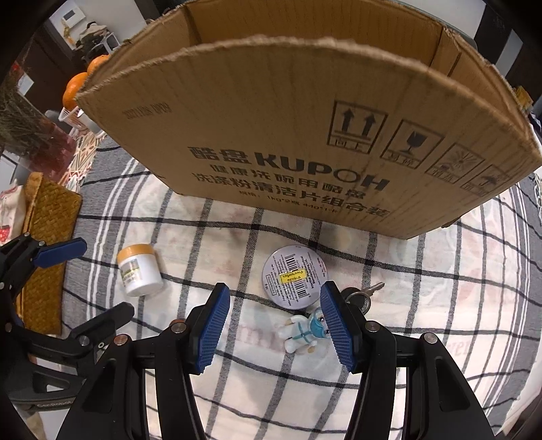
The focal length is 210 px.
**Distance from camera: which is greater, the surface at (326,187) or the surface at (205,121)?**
surface at (326,187)

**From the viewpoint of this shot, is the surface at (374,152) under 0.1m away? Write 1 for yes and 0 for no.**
1

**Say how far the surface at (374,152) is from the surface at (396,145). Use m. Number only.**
0.010

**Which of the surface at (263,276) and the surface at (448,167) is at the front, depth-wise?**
surface at (448,167)

